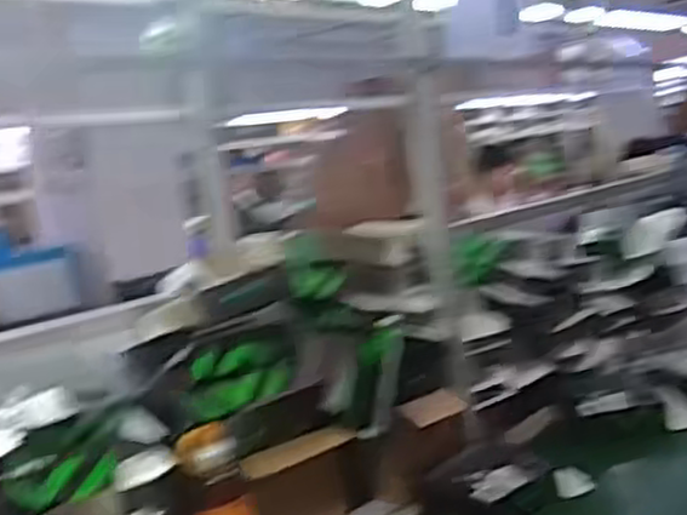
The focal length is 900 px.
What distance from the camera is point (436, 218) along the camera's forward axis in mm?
1697

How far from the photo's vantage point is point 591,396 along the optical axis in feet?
5.89

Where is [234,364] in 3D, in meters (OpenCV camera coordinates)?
(-0.160, 0.158, 1.331)

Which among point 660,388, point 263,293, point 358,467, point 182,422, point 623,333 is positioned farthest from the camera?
point 623,333

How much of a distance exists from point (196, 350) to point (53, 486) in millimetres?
292

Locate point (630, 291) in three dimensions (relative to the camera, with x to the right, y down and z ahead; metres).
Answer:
(0.768, 0.091, 2.372)

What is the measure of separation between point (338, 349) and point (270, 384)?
0.16m

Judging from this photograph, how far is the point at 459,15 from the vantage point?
68.61 inches

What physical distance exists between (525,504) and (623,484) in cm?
23.7

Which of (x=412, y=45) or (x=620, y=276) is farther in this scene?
(x=620, y=276)

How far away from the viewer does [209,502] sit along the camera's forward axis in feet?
4.09

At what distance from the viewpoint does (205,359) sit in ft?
4.28

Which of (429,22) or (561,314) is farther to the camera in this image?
(561,314)

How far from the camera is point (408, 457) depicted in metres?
1.50

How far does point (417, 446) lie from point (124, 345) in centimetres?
49.7

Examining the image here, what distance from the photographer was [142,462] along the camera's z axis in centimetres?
115.7

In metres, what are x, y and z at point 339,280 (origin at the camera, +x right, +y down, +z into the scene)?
(-0.005, 0.040, 1.534)

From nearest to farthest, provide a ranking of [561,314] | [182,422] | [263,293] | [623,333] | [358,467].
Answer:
1. [182,422]
2. [263,293]
3. [358,467]
4. [561,314]
5. [623,333]

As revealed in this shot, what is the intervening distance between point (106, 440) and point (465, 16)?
3.469ft

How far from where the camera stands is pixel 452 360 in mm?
1648

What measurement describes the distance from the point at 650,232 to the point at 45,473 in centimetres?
195.4

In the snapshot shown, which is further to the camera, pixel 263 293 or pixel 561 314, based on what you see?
pixel 561 314

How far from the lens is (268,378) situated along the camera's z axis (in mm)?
1360
